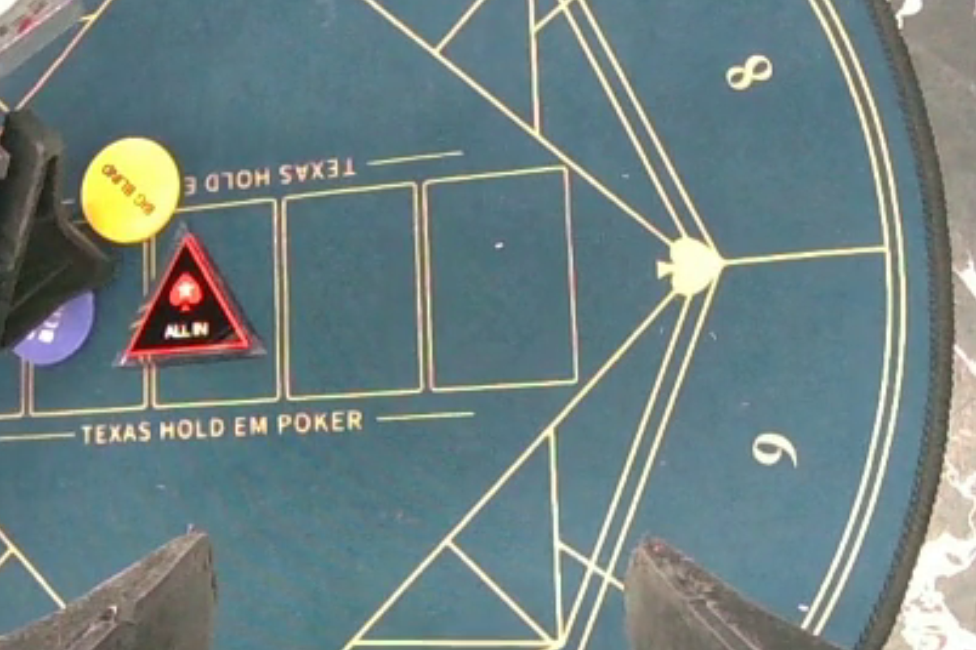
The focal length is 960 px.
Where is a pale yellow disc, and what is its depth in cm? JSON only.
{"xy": [134, 178], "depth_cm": 43.0}
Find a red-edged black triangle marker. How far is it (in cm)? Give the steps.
Pixel: (193, 318)
Endpoints: (185, 231), (193, 359)
Size in pixels = sqrt((193 - 185)**2 + (359 - 231)**2) = 128 px
Physical size ~ 5.7 cm
Depth = focal length * physical size / size in pixels = 960 * 5.7 / 128 = 42.8 cm
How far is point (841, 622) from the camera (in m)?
0.348
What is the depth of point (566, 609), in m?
0.372
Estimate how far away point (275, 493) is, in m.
0.405
